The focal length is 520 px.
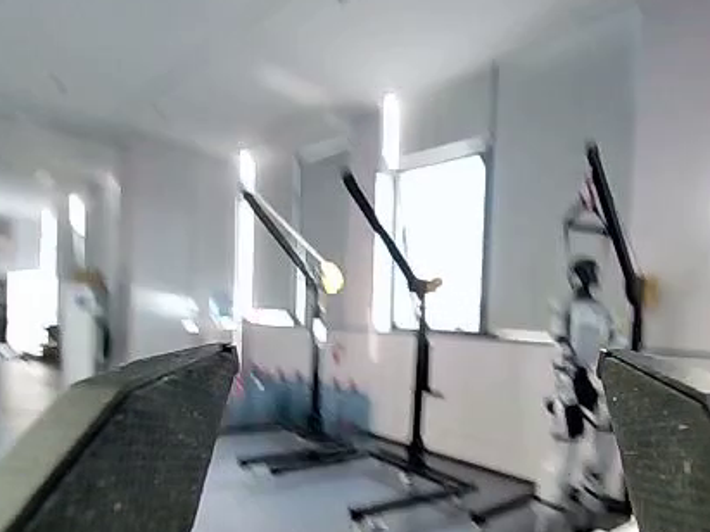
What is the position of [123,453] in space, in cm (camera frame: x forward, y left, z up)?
(6.8, 2.9, -2.4)

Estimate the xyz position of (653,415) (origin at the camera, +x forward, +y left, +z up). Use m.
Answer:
(0.070, -0.044, -0.022)

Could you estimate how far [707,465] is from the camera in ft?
0.185

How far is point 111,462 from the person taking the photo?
66 millimetres

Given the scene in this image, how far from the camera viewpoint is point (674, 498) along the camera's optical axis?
0.207ft

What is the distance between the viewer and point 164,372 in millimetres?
76

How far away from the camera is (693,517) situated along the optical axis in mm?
58

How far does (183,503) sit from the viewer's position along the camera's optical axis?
3.48 inches

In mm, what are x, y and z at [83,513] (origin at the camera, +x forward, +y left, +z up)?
(62, 30, -28)

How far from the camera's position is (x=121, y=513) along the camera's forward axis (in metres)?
0.069

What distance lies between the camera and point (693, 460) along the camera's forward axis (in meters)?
0.059

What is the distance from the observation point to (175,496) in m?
0.084
